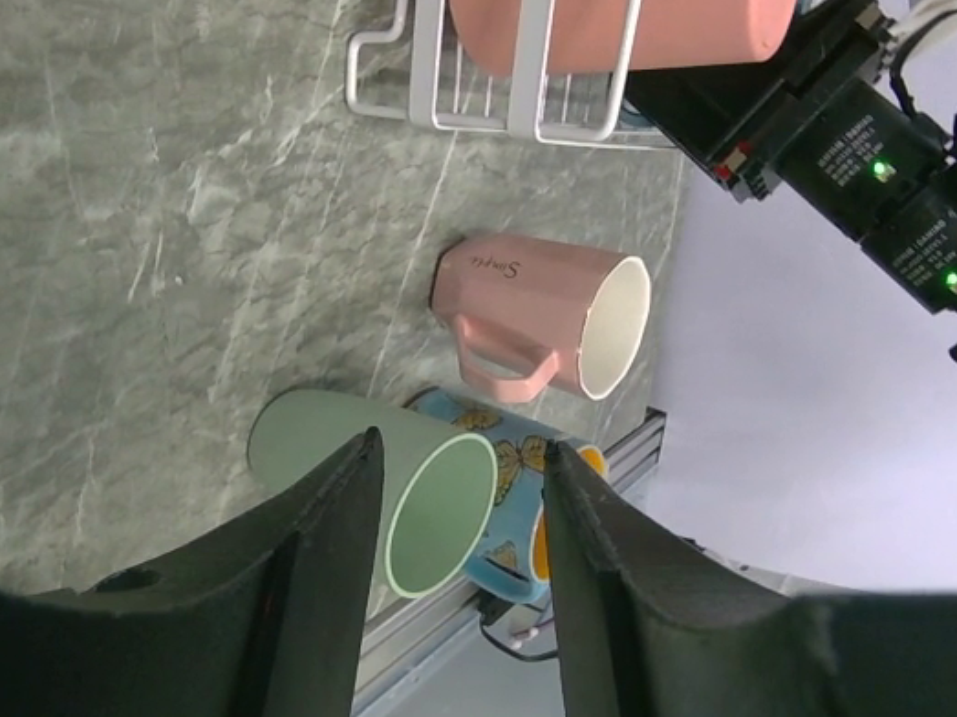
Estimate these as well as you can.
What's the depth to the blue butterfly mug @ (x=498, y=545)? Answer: 39.7 cm.
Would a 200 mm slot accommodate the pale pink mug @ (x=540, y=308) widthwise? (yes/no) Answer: Yes.
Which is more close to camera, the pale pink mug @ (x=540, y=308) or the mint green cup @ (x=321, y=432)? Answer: The mint green cup.
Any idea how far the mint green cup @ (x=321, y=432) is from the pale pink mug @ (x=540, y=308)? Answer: 13.1 cm.
